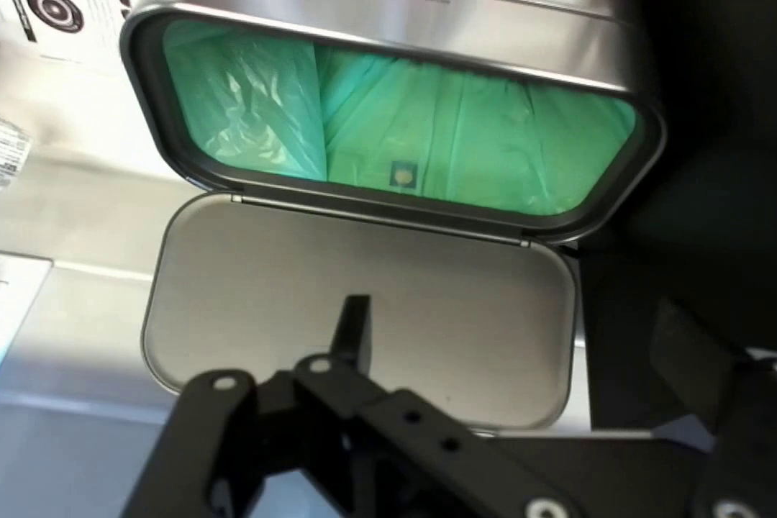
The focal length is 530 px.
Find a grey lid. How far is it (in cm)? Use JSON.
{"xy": [452, 301], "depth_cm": 29.1}
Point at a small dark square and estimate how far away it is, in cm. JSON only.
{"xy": [403, 173], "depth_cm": 31.2}
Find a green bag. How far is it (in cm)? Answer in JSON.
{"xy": [479, 137], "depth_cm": 33.1}
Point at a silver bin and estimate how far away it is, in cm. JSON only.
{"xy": [465, 28], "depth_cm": 21.6}
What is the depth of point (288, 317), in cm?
27.9
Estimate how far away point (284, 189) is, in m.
0.295
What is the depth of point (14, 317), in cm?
39.0
